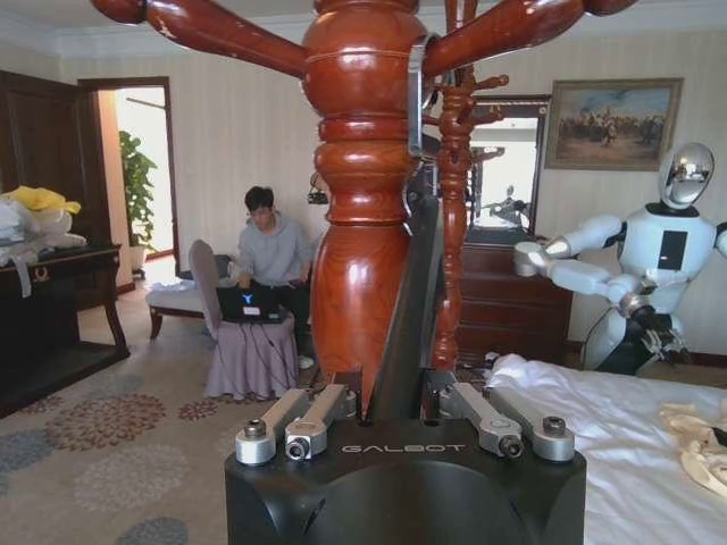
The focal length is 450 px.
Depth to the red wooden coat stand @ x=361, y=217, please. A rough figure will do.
1 foot

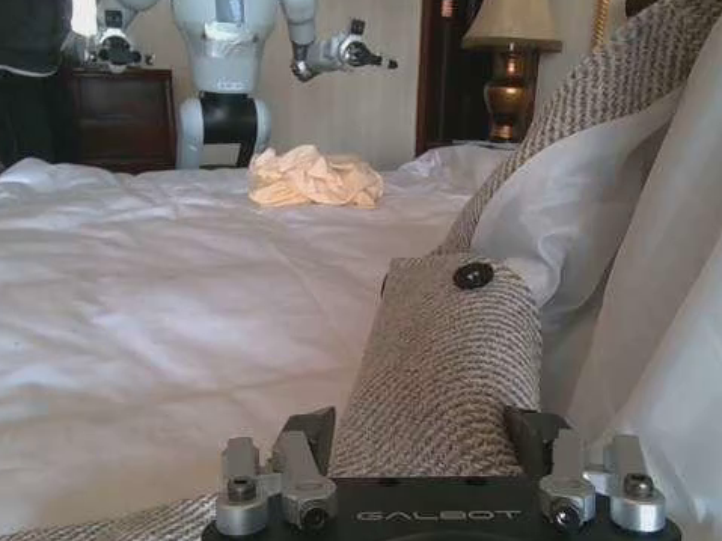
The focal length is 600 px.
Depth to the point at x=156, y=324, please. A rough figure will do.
2 feet

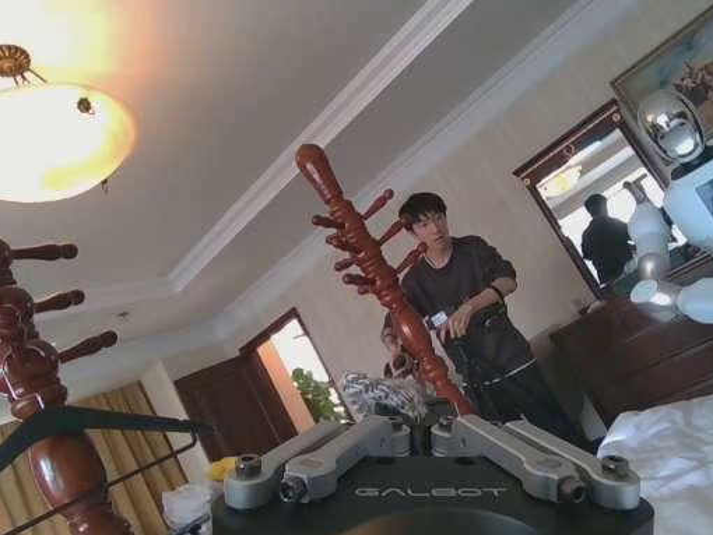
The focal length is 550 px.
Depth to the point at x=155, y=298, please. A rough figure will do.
14 feet

